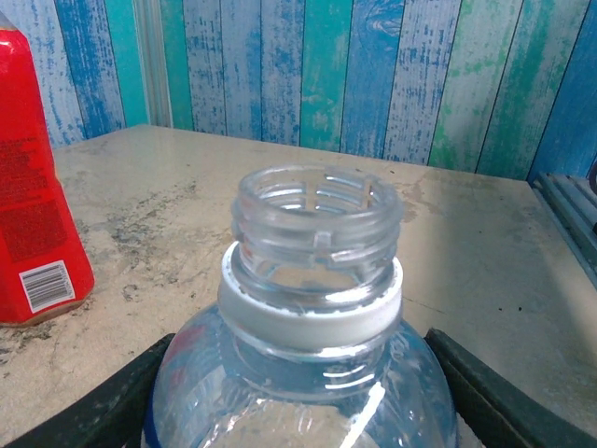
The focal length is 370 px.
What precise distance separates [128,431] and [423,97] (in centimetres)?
63.7

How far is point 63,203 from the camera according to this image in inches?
8.98

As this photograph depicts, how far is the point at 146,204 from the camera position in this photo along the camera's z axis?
40.9 cm

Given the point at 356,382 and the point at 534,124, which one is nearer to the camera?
the point at 356,382

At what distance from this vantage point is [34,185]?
208 mm

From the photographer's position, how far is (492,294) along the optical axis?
0.973 feet

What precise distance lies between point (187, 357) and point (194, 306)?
7.70 inches

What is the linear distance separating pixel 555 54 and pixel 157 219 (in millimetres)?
591

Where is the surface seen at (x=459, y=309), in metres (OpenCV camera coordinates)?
(0.122, 0.065, 0.277)

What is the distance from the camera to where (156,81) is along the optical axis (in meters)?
0.74

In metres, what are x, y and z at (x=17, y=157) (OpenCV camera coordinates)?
(-0.155, -0.037, 0.197)

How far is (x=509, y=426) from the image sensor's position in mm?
61

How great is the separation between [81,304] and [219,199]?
20.5 cm

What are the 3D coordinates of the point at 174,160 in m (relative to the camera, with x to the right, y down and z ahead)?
(-0.189, -0.097, 0.549)

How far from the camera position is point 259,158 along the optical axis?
0.58m

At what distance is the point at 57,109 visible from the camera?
1.891 ft

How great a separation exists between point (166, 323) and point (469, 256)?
0.28 m

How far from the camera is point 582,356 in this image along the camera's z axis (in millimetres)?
241

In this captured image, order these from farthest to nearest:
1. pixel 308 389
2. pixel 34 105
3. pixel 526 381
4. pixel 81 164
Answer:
pixel 81 164 → pixel 526 381 → pixel 34 105 → pixel 308 389

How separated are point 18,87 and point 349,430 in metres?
0.22

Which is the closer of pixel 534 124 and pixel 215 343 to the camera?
pixel 215 343

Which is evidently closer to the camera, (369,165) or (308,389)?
(308,389)

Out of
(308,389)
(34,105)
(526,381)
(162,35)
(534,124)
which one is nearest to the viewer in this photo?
(308,389)
